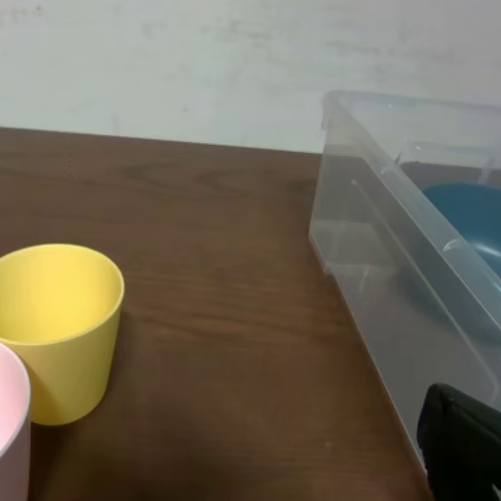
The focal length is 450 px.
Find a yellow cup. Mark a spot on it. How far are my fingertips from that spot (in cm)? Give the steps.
Where the fingertips would meet: at (191, 411), depth ≈ 9.5 cm
Yellow cup: at (48, 292), depth ≈ 27.4 cm
Ahead = object depth - fingertip depth = 27.4 - 9.5 = 17.9 cm
Right of the fingertips ≈ -8.9 cm
Down from the fingertips ≈ -0.9 cm
Total distance = √(ahead² + right² + down²) = √(17.9² + (-8.9)² + (-0.9)²) = 20.0 cm
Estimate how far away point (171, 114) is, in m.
0.586
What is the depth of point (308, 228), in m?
0.468
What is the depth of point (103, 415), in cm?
27.2
